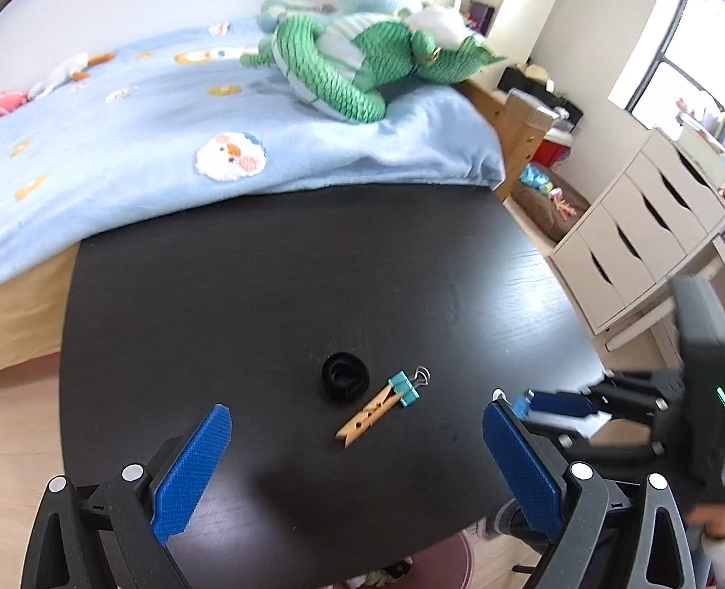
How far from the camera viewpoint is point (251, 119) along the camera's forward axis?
0.365 m

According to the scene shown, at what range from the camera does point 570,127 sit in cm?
116.1

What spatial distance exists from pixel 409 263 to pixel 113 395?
1.016ft

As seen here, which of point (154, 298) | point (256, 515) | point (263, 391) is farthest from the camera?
point (154, 298)

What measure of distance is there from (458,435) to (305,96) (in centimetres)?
43.0

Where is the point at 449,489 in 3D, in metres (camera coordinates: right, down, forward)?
(0.070, 0.153, 0.206)

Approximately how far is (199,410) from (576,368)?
0.389 m

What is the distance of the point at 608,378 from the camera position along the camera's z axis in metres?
0.169

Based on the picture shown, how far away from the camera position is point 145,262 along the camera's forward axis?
26.1 centimetres

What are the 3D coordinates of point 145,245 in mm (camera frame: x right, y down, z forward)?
(-228, -57, 272)

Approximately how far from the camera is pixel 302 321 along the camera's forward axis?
10.37 inches

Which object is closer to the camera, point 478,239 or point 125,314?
point 125,314

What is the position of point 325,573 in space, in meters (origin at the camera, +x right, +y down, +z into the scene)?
(-0.025, 0.195, 0.154)

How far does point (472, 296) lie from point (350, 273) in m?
0.132

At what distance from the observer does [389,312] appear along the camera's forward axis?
287mm

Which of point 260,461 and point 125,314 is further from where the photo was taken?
point 125,314

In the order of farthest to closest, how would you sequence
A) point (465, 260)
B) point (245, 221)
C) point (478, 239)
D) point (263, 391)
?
point (478, 239) → point (465, 260) → point (245, 221) → point (263, 391)

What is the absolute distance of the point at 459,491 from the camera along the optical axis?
0.206 meters

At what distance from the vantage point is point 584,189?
1.287 m

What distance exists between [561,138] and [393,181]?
1391mm

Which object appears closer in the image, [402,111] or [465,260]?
[465,260]

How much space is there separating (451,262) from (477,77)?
58.82 inches

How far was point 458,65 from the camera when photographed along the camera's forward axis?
397 mm
